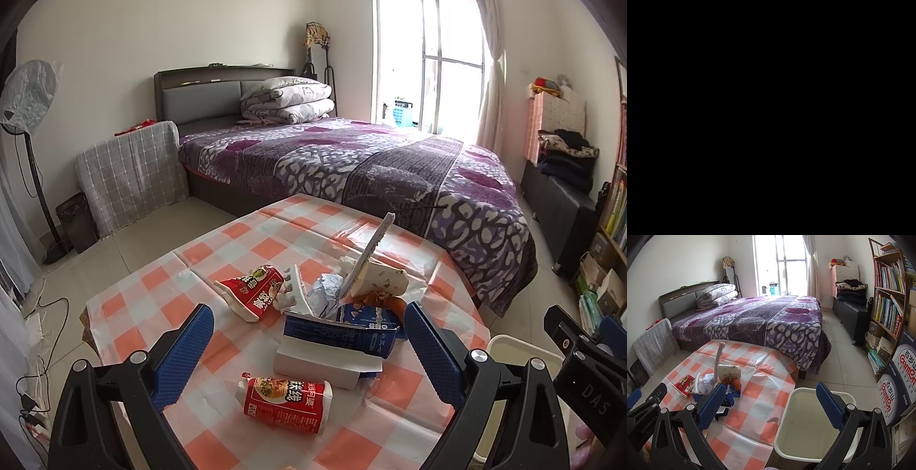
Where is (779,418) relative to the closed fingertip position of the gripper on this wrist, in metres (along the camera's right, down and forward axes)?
(0.021, 0.134, 0.128)

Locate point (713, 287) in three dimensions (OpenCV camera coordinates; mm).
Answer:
(-980, -1102, 1460)

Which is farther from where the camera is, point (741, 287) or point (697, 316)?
point (741, 287)

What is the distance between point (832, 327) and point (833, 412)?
5.255 ft

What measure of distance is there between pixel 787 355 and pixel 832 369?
1.345ft

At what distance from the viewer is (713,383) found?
343 millimetres

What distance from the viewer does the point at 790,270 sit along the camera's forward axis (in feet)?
6.52

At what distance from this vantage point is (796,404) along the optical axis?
353 millimetres

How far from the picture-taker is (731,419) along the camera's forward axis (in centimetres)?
25.7

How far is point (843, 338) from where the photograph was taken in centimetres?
110.7

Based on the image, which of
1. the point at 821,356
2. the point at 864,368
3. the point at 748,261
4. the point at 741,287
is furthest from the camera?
the point at 741,287

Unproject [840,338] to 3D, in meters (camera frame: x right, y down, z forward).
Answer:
(0.798, -0.168, 1.114)

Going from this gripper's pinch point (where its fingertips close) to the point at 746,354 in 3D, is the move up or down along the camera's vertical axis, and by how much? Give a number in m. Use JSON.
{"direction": "up", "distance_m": 0.032}

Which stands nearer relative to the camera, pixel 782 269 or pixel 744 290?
pixel 782 269

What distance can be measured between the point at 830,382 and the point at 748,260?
3.00 meters

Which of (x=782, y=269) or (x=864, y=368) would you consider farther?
(x=782, y=269)

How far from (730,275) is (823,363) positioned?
111.31 inches

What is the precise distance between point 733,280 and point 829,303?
7.835 feet

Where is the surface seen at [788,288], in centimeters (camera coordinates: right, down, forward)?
(39.3, -149.0, 225.7)

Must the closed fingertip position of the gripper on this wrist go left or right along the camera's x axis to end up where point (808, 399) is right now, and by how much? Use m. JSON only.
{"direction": "right", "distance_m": 0.122}

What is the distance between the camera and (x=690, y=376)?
342mm

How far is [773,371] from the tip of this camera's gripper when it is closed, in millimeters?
299

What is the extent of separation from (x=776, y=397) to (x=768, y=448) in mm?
155

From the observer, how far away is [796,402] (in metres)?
0.35

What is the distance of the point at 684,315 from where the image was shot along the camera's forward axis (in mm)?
1420

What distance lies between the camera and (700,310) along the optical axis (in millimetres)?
1588

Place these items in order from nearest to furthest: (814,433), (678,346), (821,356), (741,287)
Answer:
(814,433) < (821,356) < (678,346) < (741,287)
